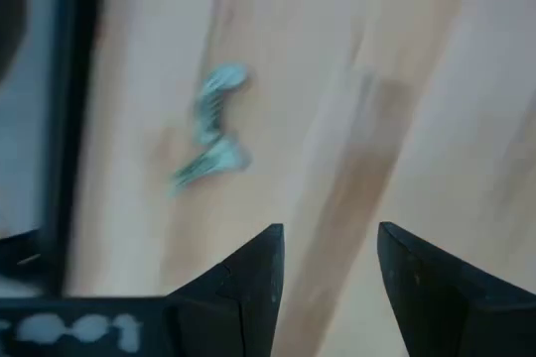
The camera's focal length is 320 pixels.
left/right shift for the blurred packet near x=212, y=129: 7 centimeters left
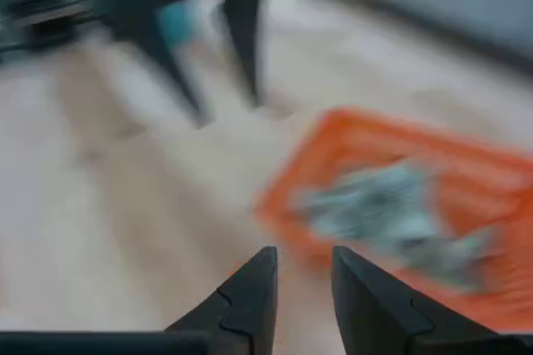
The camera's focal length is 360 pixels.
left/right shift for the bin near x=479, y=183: 13 centimeters right
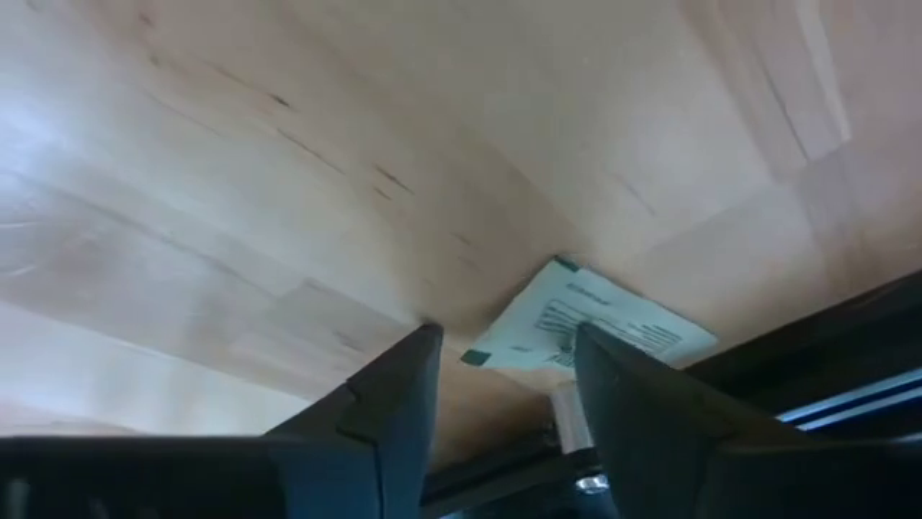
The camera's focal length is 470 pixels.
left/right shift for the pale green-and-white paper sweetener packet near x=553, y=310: 1 centimeter right
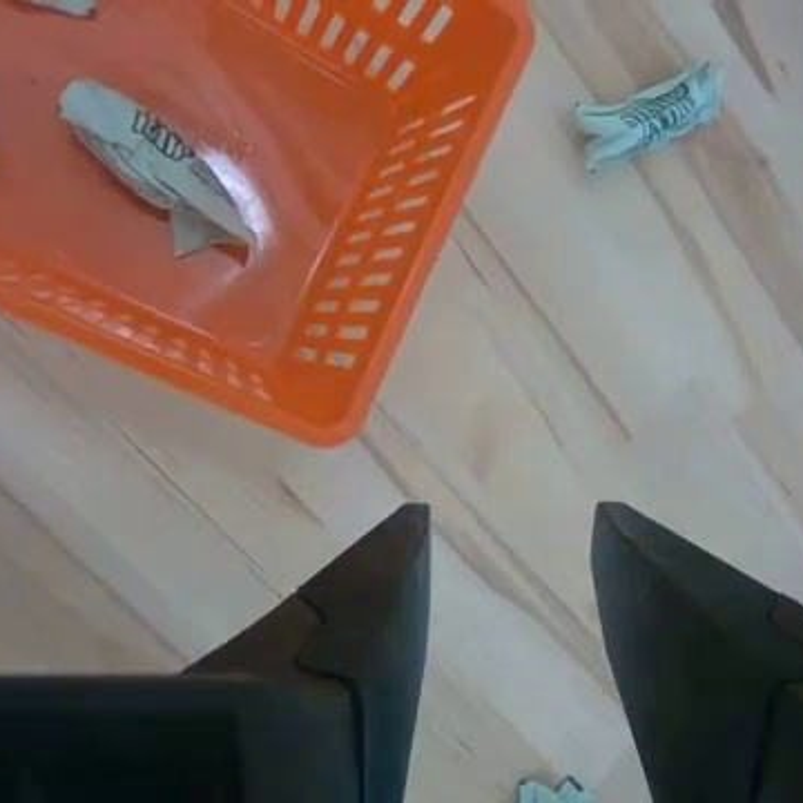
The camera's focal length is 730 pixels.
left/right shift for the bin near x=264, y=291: 6 centimeters left
